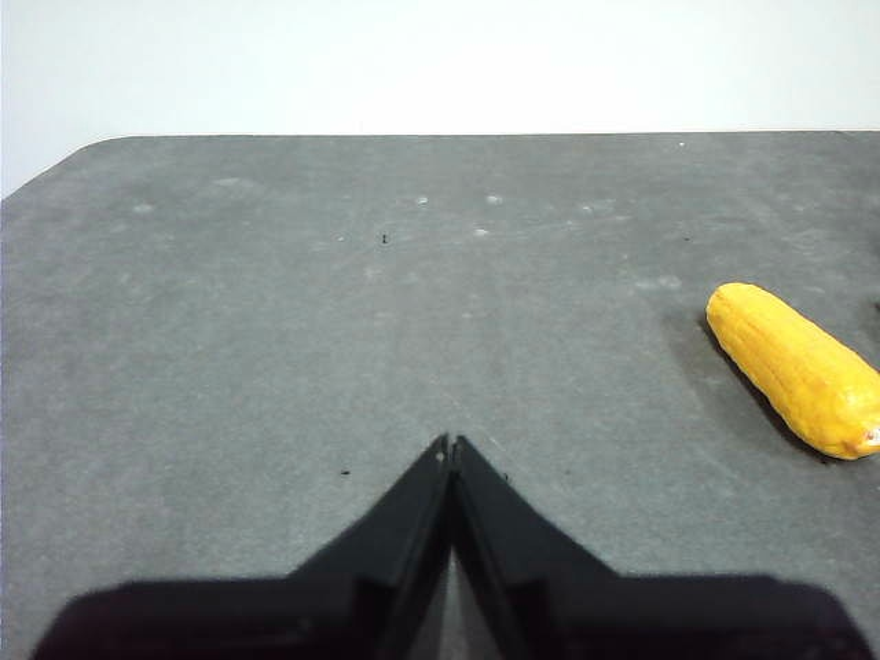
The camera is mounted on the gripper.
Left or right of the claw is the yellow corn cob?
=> Right
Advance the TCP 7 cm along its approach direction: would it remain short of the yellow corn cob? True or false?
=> True
